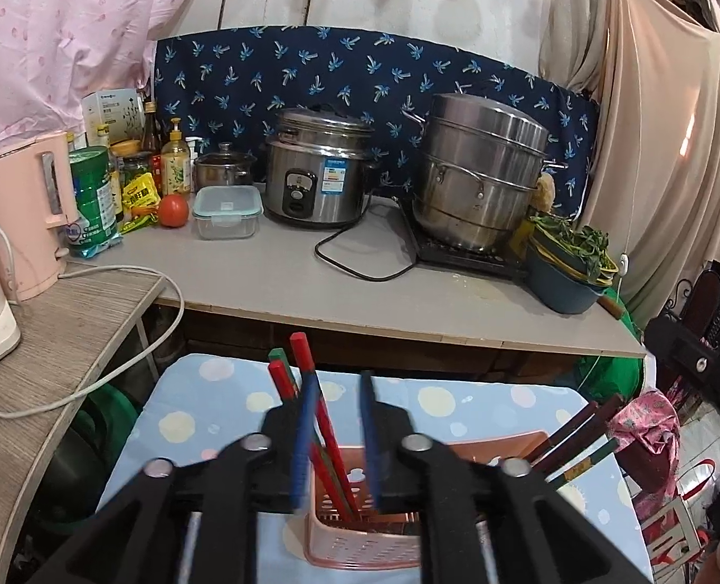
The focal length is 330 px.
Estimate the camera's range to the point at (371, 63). Roughly 73.5 centimetres.
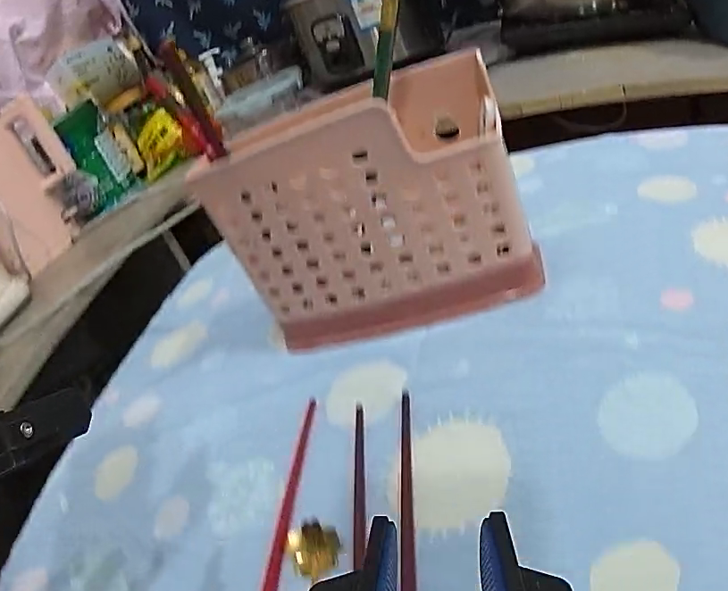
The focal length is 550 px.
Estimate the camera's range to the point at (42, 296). Roughly 59.9 centimetres.
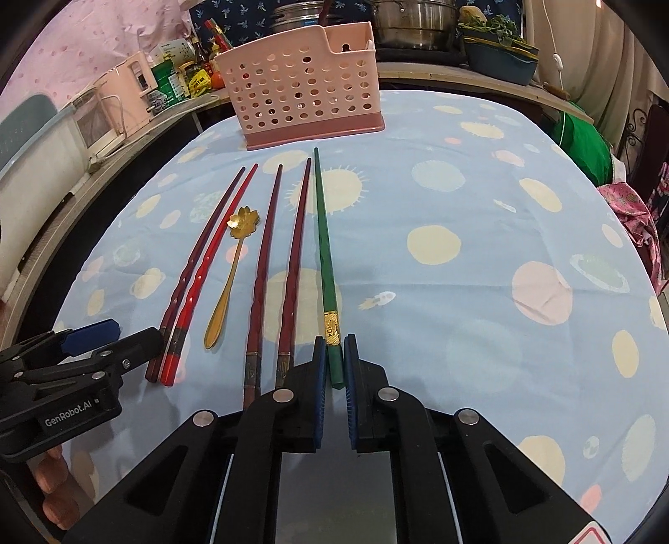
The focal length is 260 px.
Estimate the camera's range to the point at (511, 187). Roughly 17.7 centimetres.
